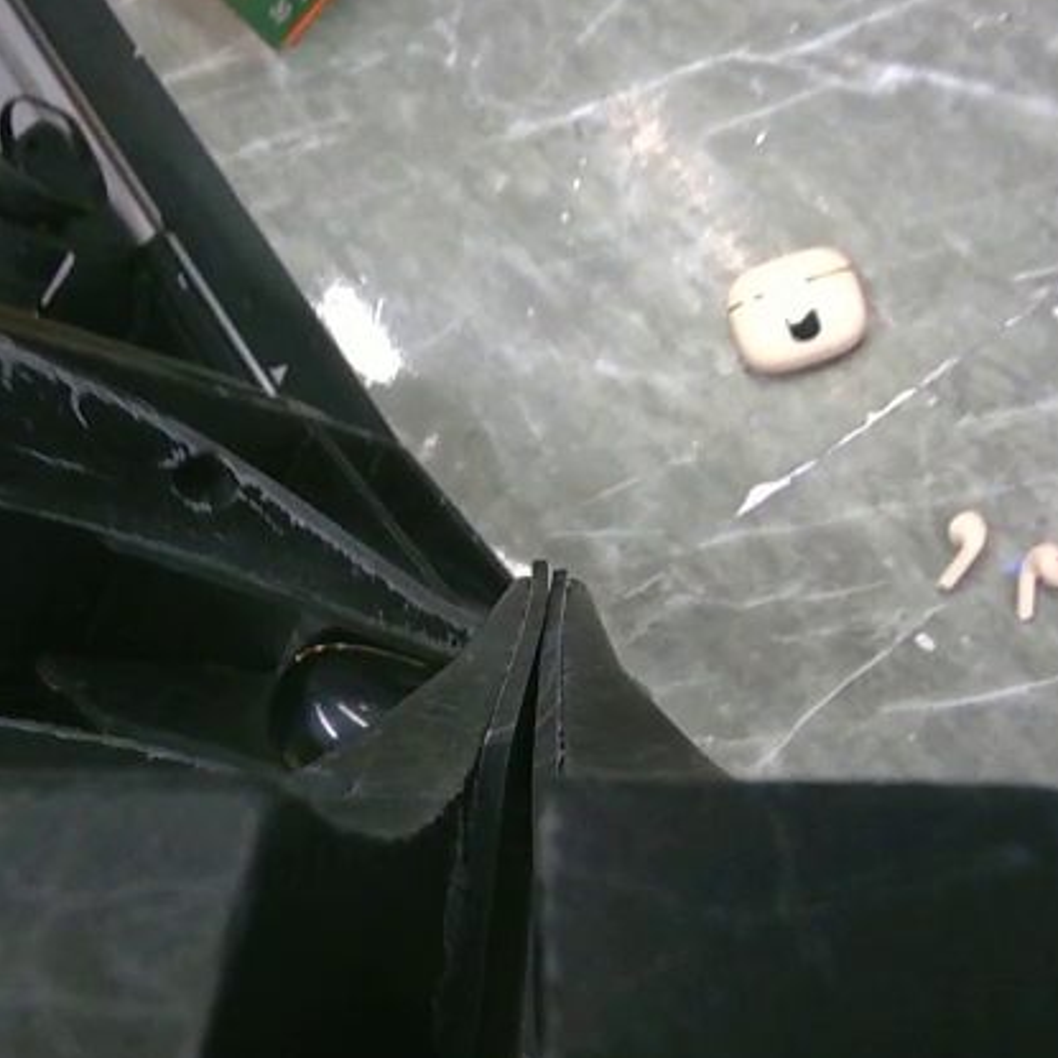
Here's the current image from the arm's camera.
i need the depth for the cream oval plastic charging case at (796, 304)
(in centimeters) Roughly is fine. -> about 40 centimeters
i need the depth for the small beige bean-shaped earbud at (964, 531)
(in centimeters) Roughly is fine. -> about 39 centimeters
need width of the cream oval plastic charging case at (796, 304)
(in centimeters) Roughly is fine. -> about 5 centimeters
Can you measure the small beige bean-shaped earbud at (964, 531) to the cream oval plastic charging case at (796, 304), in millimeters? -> about 110 millimeters
